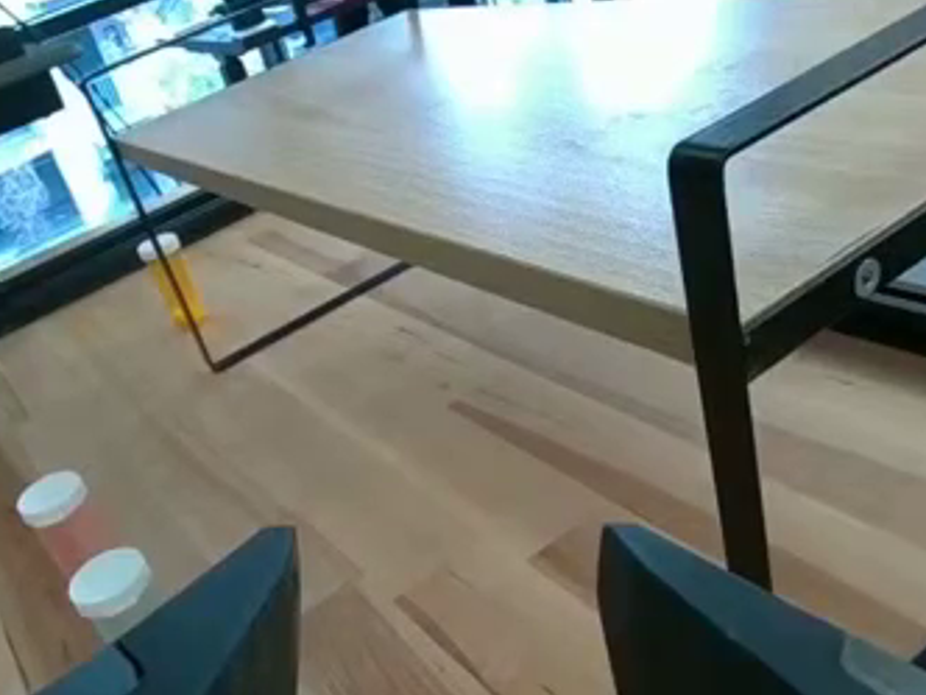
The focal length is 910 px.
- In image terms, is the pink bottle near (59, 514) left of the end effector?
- yes
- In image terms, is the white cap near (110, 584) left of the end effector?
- yes
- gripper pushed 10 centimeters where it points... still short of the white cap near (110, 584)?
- yes
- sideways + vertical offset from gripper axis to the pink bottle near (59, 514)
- Aligning the claw with the pink bottle near (59, 514) in the gripper's own frame takes 5 inches to the left and 4 inches down.
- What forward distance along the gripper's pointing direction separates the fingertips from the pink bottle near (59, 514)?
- Moving straight along its axis, the tool tip reaches the level of the pink bottle near (59, 514) after 8 inches.
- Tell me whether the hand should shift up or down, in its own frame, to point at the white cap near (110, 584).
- In gripper coordinates, pointing straight at the white cap near (110, 584) requires the gripper to move down.
